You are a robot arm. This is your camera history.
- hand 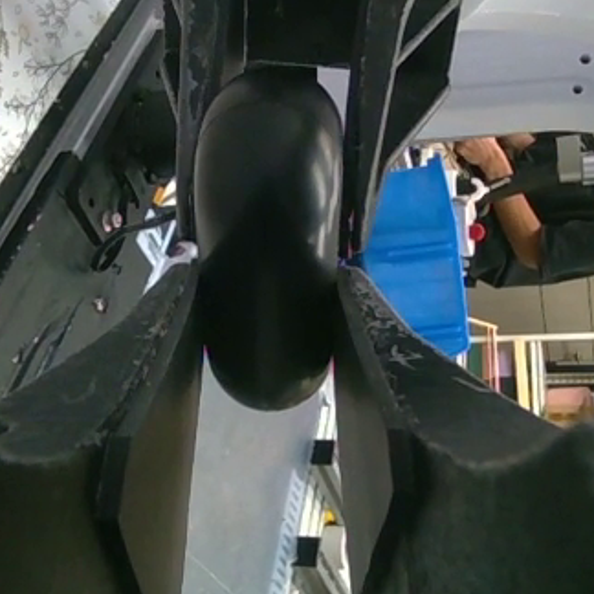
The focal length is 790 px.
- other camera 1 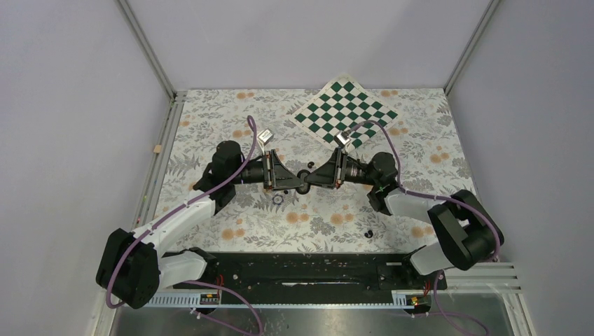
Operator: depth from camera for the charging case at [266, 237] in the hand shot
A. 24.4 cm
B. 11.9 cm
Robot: B
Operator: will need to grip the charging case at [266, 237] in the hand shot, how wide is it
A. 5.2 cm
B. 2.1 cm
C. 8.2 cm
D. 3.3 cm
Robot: B
